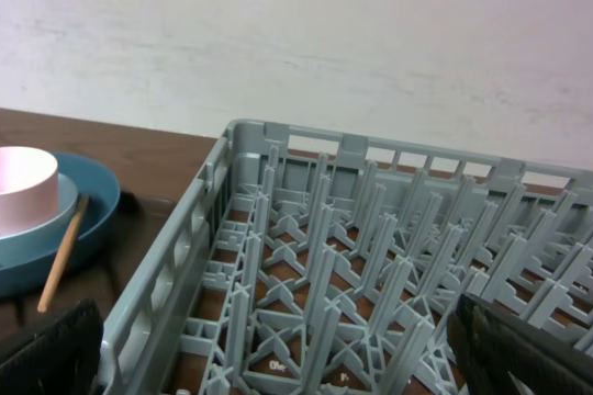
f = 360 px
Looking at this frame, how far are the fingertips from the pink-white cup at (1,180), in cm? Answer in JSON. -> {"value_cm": 30.9}
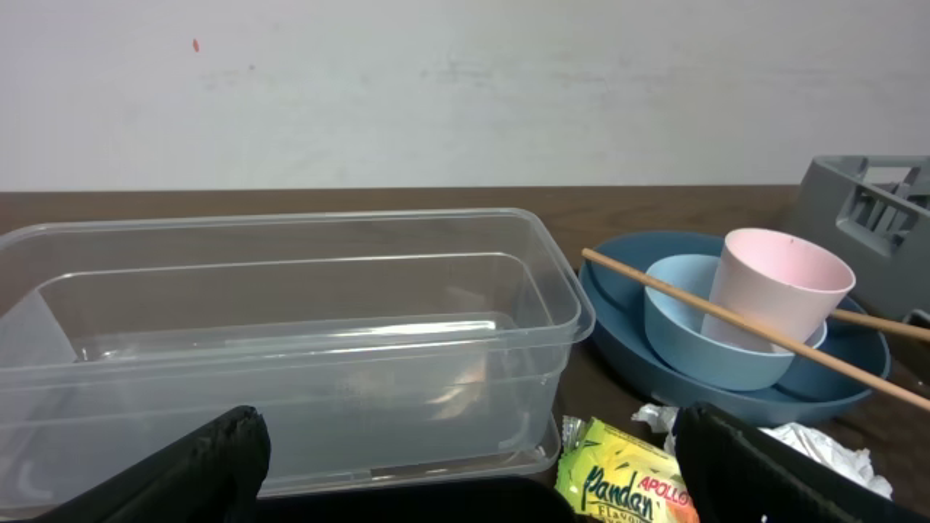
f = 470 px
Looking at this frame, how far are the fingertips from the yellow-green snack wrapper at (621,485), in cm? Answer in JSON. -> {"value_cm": 17.7}
